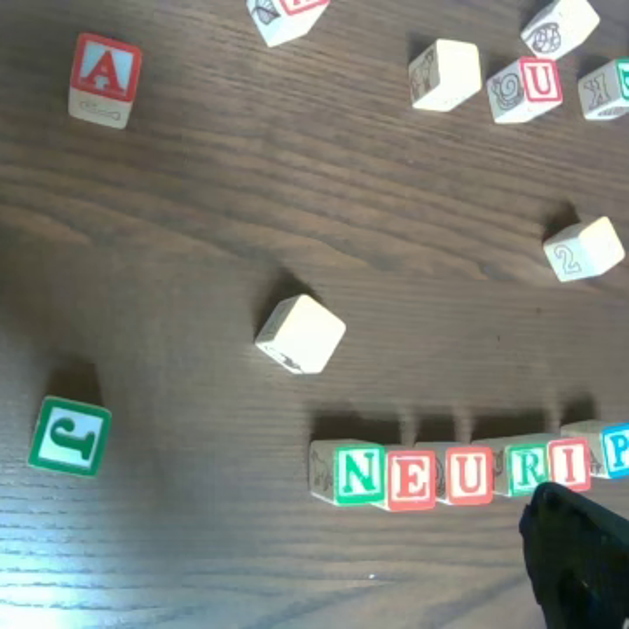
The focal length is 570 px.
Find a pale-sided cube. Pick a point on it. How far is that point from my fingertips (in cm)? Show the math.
Where the fingertips would meet: pixel (235, 516), depth ≈ 9.5 cm
Pale-sided cube: pixel (444, 70), depth ≈ 33.4 cm
Ahead = object depth − fingertip depth = 33.4 − 9.5 = 23.9 cm
Right of the fingertips ≈ 12.1 cm
Down from the fingertips ≈ -17.9 cm
Straight-line distance = √(ahead² + right² + down²) = √(23.9² + 12.1² + (-17.9)²) = 32.2 cm
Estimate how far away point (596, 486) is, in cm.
37.5
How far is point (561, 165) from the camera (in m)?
0.40
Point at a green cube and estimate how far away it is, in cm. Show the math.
Location: (72, 428)
Opposite edges: (62, 471), (78, 403)
Apparent size = √((78 − 62)² + (471 − 403)²) = 70 px
Physical size ≈ 3.0 cm
Depth = focal length × physical size ÷ apparent size = 570 × 3.0 ÷ 70 = 24.4 cm
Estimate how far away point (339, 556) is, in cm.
31.3
